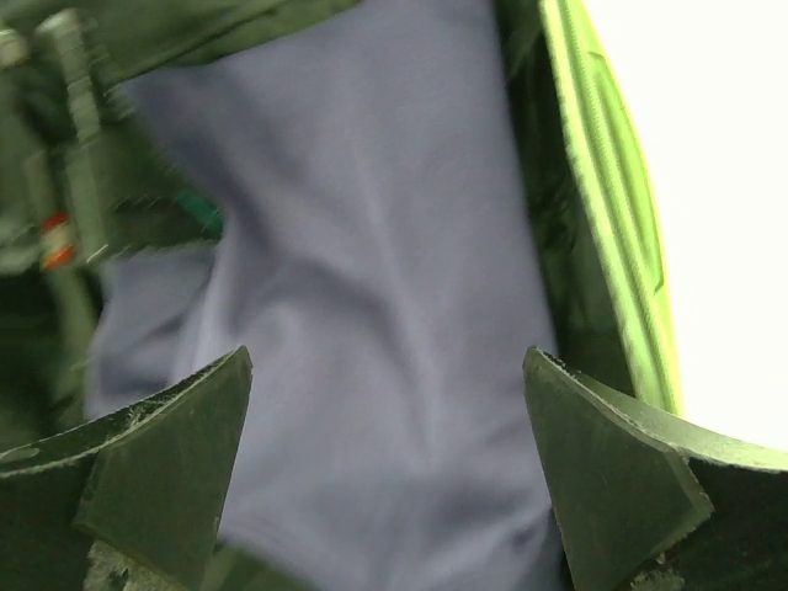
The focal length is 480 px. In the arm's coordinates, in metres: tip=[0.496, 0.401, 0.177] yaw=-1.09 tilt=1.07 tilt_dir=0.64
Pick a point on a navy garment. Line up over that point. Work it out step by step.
Navy garment: at (373, 271)
Going straight down, the gripper lands at: (445, 372)
Error right in the picture ≈ -0.040 m
Error up in the picture ≈ 0.056 m
Picture right, in the arm's axes = (cos(yaw), sin(yaw)) = (cos(-1.09), sin(-1.09)) = (0.462, -0.887)
Picture up, in the arm's axes = (-sin(yaw), cos(yaw)) = (0.887, 0.462)
Move = error right × picture right + error up × picture up = -0.040 × (0.462, -0.887) + 0.056 × (0.887, 0.462) = (0.031, 0.061) m
Target = tip + move = (0.496, 0.401) + (0.031, 0.061) = (0.527, 0.462) m
Distance to move = √(0.031² + 0.061²) = 0.068 m
Already lined up (within 0.02 m)? 0.068 ≥ 0.02, so no
